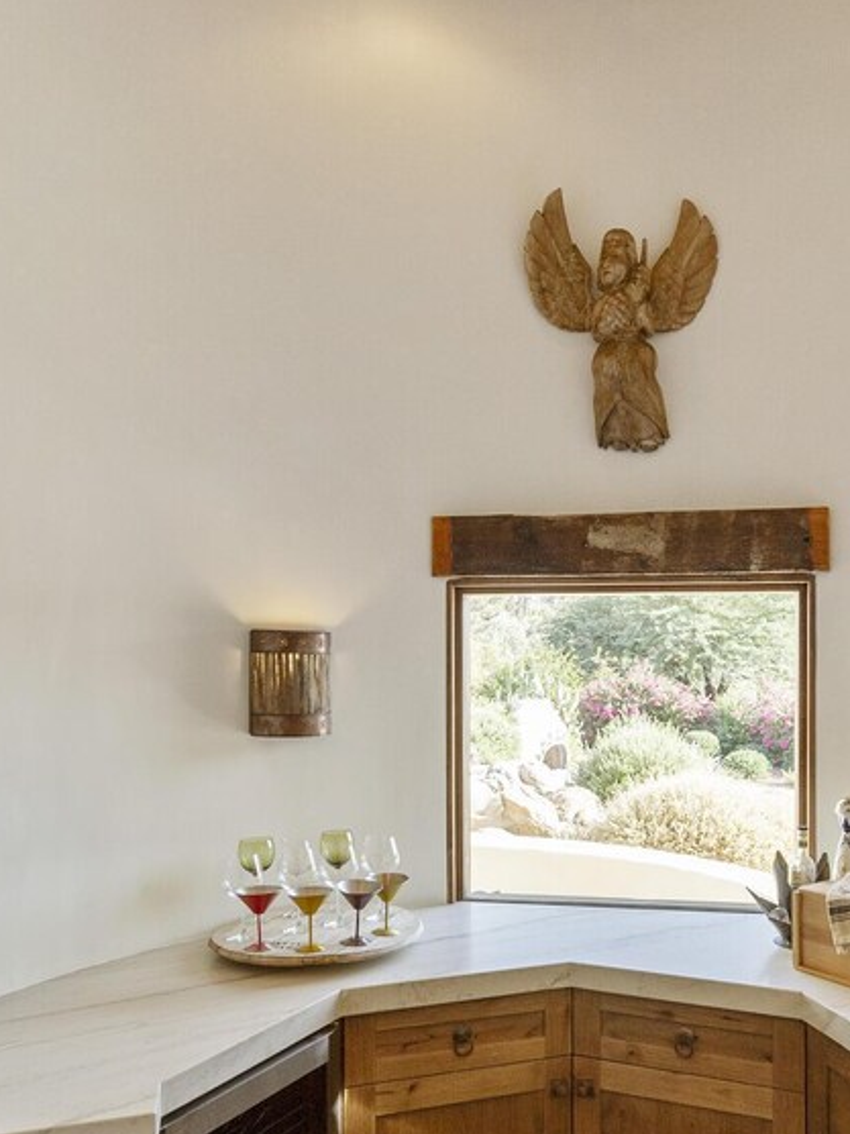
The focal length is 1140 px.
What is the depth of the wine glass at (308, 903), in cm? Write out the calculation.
Edge pixels: (300, 851), (322, 948)
Physical size ≈ 23.9 cm
Size in the image = √((322 - 300)² + (948 - 851)²) = 99 px
Depth = focal length × physical size / size in the image = 1140 × 23.9 / 99 = 275.2 cm
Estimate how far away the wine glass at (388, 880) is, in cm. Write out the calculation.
Edge pixels: (389, 836), (392, 934)
Physical size ≈ 24.2 cm
Size in the image = √((392 - 389)² + (934 - 836)²) = 98 px
Depth = focal length × physical size / size in the image = 1140 × 24.2 / 98 = 281.5 cm
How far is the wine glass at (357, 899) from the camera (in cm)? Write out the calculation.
Edge pixels: (354, 856), (367, 946)
Physical size ≈ 21.0 cm
Size in the image = √((367 - 354)² + (946 - 856)²) = 91 px
Depth = focal length × physical size / size in the image = 1140 × 21.0 / 91 = 263.1 cm
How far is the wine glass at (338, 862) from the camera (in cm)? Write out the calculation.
Edge pixels: (335, 829), (339, 888)
Physical size ≈ 14.3 cm
Size in the image = √((339 - 335)² + (888 - 829)²) = 59 px
Depth = focal length × physical size / size in the image = 1140 × 14.3 / 59 = 276.3 cm
